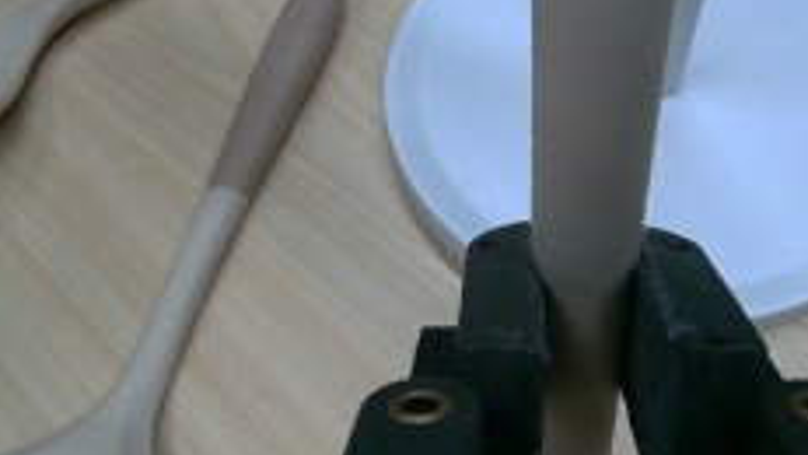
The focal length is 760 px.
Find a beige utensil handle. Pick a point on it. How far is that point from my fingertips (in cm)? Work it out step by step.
Where the fingertips would meet: at (573, 285), depth ≈ 11.2 cm
Beige utensil handle: at (306, 29), depth ≈ 30.0 cm
Forward = object depth − fingertip depth = 30.0 − 11.2 = 18.8 cm
Right of the fingertips ≈ -9.1 cm
Down from the fingertips ≈ -9.0 cm
Total distance = √(forward² + right² + down²) = √(18.8² + (-9.1)² + (-9.0)²) = 22.7 cm
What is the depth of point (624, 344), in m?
0.10
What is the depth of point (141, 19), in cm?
32.0
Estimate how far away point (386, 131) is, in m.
0.28
